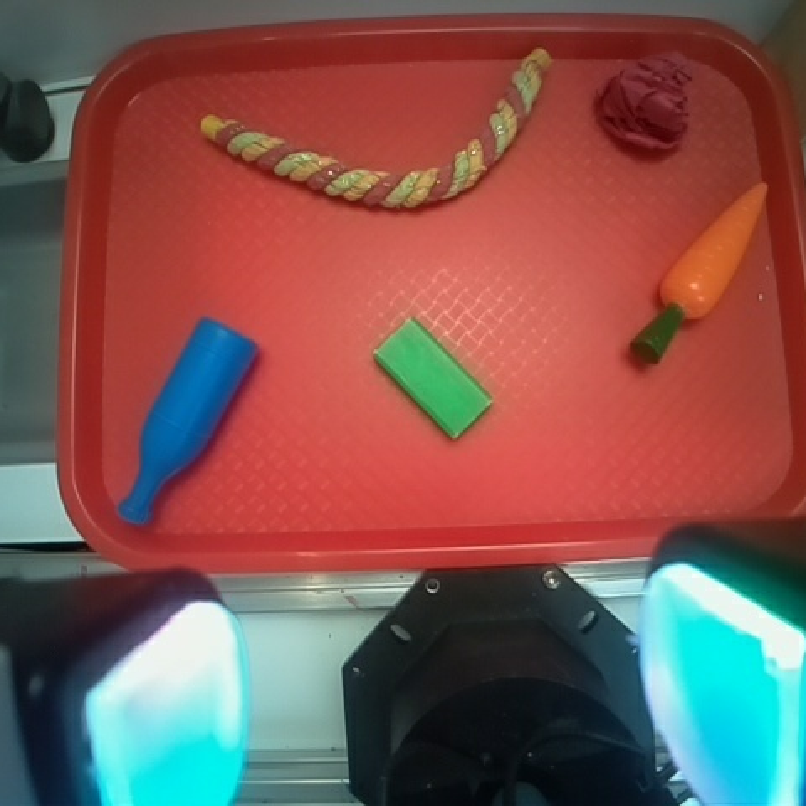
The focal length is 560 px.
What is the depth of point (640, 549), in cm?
27.8
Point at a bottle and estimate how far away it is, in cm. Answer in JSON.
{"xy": [190, 417], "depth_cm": 26.8}
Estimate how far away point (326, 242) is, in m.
0.30
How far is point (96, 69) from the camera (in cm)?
30.3
